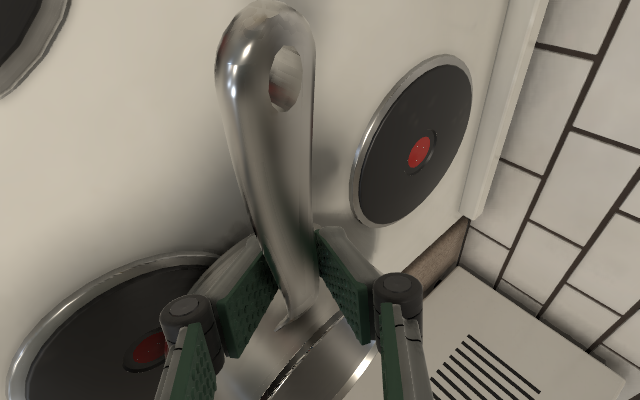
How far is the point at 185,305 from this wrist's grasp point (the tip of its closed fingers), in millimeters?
54

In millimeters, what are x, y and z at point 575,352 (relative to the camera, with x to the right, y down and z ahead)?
(390, 233, 533)

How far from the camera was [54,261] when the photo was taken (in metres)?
0.183

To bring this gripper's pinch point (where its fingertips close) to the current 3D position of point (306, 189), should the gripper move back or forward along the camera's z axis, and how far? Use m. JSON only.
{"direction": "back", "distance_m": 0.042}

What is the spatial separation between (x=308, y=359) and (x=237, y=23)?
1.130 feet

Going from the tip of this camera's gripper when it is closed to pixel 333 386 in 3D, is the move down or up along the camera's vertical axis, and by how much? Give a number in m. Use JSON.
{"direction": "down", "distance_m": 0.149}

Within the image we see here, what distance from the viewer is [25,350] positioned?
0.193 meters

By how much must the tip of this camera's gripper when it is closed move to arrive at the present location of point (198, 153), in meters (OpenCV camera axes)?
(-0.062, -0.056, 0.051)

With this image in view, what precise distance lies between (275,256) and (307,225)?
0.053ft

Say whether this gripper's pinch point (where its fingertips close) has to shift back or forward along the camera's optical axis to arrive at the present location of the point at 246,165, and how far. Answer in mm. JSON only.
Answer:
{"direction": "back", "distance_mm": 69}

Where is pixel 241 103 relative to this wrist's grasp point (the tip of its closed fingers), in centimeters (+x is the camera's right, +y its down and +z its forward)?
(-0.6, -4.8, -8.5)

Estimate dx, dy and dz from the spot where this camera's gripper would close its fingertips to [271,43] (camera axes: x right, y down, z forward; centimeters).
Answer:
(0.0, -5.7, -9.1)

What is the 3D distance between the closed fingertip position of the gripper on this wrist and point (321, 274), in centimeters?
1.3

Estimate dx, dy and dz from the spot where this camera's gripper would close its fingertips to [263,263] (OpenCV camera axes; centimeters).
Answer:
(-1.4, -0.2, -1.2)

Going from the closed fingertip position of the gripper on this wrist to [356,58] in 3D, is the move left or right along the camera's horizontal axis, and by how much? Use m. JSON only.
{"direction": "right", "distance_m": 0.036}

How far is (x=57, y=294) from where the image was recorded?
193mm

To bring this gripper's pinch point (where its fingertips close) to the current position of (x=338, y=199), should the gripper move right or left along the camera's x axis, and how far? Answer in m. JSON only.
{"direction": "right", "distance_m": 0.027}

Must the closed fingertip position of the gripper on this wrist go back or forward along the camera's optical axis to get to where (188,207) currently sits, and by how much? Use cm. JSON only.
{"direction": "forward", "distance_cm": 6.6}

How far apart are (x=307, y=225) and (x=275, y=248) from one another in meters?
0.014

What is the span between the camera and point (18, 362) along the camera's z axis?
193mm
